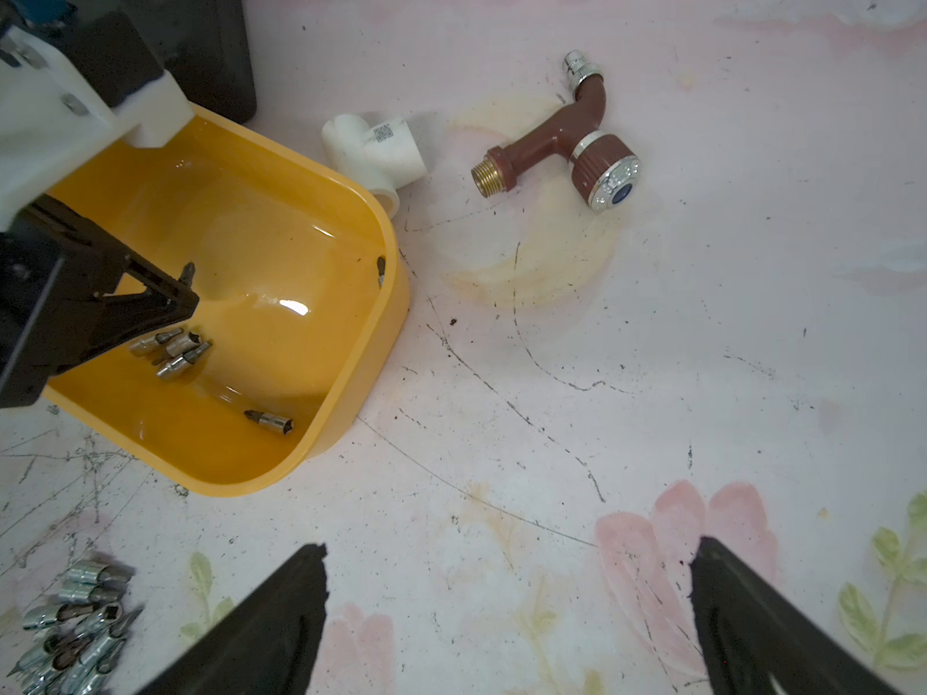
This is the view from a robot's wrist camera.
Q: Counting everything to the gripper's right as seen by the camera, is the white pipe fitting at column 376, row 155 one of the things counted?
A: no
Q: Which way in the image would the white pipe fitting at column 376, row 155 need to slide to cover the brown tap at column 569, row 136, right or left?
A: right
